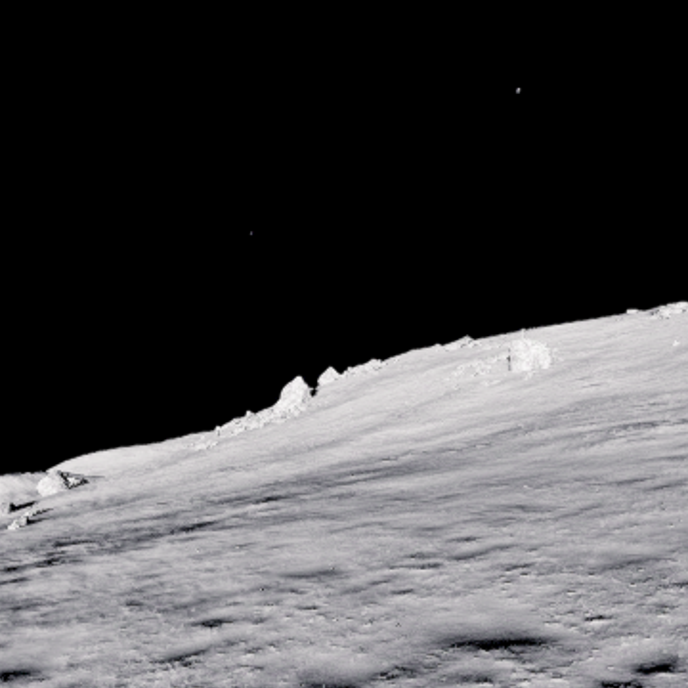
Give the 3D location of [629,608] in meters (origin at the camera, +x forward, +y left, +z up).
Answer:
(5.62, -2.74, -2.57)

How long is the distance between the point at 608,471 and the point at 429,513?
406cm

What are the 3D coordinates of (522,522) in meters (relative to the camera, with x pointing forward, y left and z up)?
(9.84, -2.95, -3.02)

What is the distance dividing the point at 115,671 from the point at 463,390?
36788 mm

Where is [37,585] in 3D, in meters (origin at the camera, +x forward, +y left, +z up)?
(12.31, 6.42, -5.13)

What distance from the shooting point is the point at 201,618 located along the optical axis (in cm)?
779

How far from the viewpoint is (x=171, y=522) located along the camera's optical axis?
18.9m

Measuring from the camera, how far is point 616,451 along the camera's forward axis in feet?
49.6

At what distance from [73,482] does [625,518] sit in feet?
216

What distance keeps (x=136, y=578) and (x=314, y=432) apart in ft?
104

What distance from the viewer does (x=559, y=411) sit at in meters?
26.8

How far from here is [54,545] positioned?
19.3m

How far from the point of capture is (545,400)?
103 ft

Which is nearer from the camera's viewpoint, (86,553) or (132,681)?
(132,681)

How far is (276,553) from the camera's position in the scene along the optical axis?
11050 mm

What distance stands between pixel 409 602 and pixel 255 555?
5.06 meters

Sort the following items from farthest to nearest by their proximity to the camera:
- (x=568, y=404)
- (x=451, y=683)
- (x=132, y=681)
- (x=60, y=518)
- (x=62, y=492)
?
(x=62, y=492)
(x=60, y=518)
(x=568, y=404)
(x=132, y=681)
(x=451, y=683)

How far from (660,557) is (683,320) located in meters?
43.7

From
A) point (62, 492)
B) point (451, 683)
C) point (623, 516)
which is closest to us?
point (451, 683)

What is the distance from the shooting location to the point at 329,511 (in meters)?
14.7

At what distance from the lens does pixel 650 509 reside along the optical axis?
9190 millimetres

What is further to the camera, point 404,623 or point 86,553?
point 86,553

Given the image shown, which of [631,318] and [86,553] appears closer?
[86,553]
